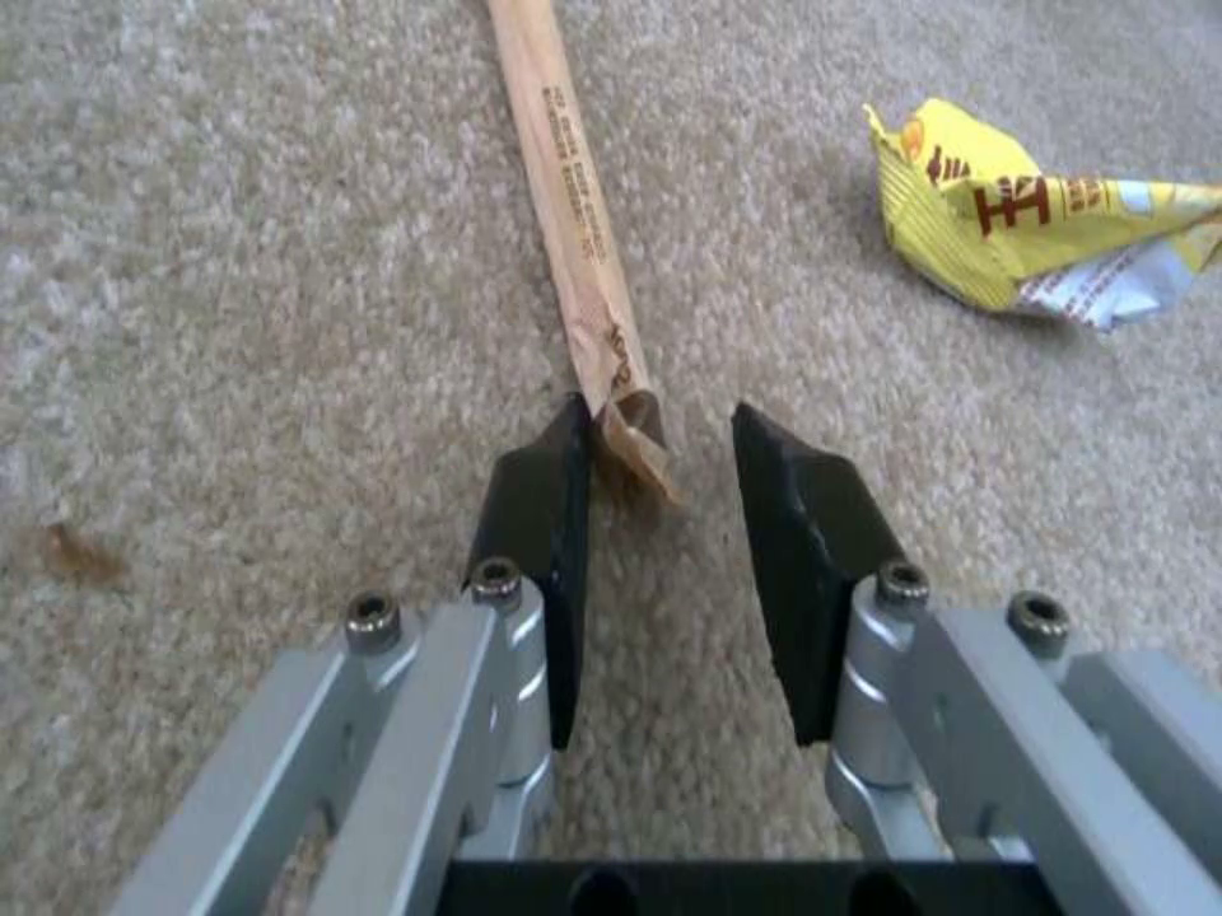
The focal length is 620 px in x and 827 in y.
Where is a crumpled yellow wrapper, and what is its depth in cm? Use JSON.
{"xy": [1018, 215], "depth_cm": 17.7}
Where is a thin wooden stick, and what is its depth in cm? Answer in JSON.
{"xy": [572, 229], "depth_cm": 14.2}
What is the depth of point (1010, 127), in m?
0.27
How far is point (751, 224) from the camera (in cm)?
18.4
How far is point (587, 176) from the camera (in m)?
0.15
